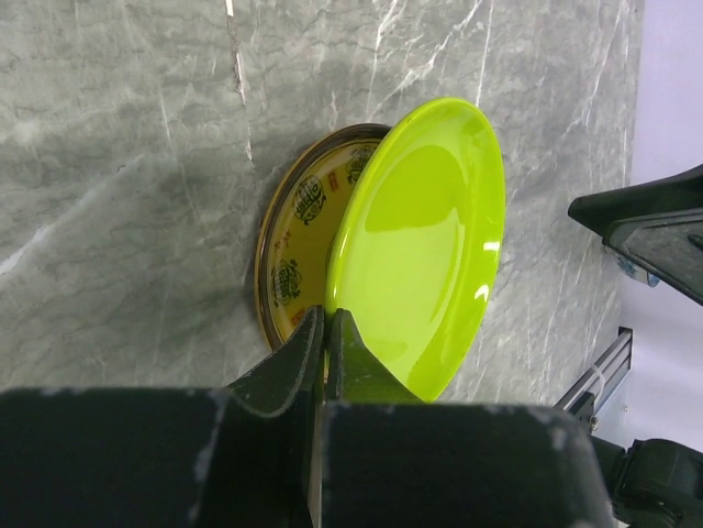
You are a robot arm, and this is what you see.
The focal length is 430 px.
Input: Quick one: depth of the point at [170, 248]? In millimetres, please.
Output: 177
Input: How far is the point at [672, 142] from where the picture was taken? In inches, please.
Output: 23.3
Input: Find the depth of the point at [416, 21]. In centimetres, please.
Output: 25.9
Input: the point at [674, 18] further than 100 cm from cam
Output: No
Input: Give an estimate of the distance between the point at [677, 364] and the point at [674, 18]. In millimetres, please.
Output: 498
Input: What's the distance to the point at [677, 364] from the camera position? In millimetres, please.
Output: 667
